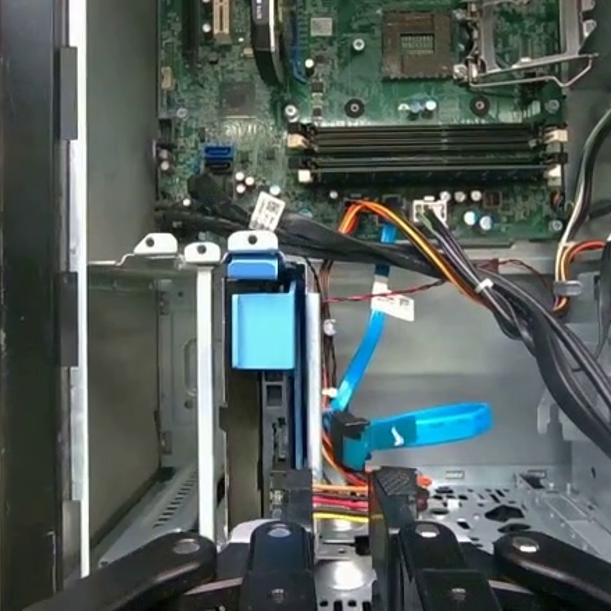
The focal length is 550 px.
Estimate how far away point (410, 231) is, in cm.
28.0
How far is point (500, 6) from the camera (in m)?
0.329
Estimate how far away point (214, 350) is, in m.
0.199
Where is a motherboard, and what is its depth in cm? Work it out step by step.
Pixel: (321, 89)
Edge pixels: (158, 94), (563, 94)
Size in pixels = 563 - 158 = 405 px
Physical size ~ 24.3 cm
Depth = focal length * physical size / size in pixels = 550 * 24.3 / 405 = 33.0 cm
